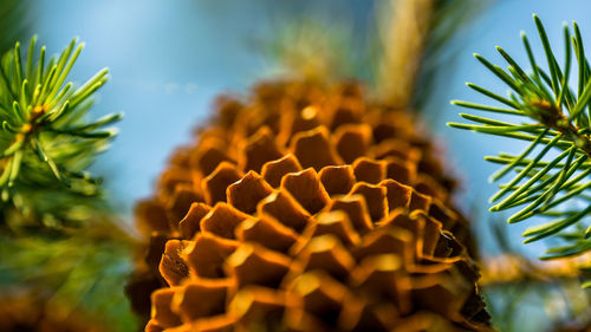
Input: How much is the distance from the brown pine cone at (x=309, y=223) to the spot at (x=225, y=155)?
A: 37 millimetres B: 75 millimetres
Output: A: 37 millimetres
Input: How much is the distance from the spot at (x=336, y=189) to the spot at (x=300, y=148)?
Output: 18 millimetres
Input: Looking at this photo, what's the depth of the brown pine cone at (x=309, y=223)?
A: 251 millimetres B: 128 millimetres
Output: B: 128 millimetres
Input: I need to know which of the spot at (x=564, y=167) and the spot at (x=225, y=155) is farther from the camera.
A: the spot at (x=564, y=167) B: the spot at (x=225, y=155)
Output: B: the spot at (x=225, y=155)
Input: Quick one: depth of the spot at (x=336, y=189)?
A: 31 millimetres B: 137 millimetres C: 66 millimetres
Output: B: 137 millimetres
Input: If I'm looking through this camera, how far away is the spot at (x=300, y=148)?
A: 83 millimetres B: 279 millimetres C: 152 millimetres D: 45 millimetres
Output: C: 152 millimetres
